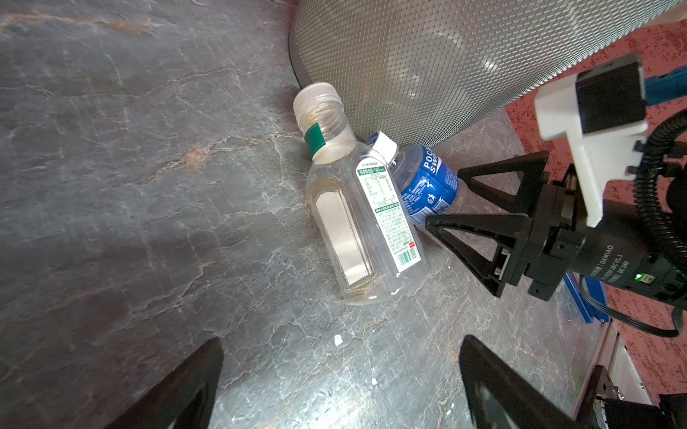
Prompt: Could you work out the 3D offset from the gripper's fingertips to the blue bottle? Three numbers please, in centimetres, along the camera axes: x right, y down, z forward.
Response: 7.5, -7.8, 11.7

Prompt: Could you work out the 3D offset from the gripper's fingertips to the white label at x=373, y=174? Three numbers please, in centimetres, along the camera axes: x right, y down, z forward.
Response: 2.4, -7.7, 8.0

